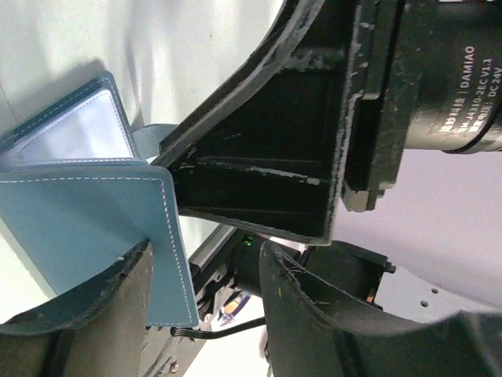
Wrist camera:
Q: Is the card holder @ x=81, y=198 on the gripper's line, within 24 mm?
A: no
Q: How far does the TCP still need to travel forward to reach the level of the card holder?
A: 6 mm
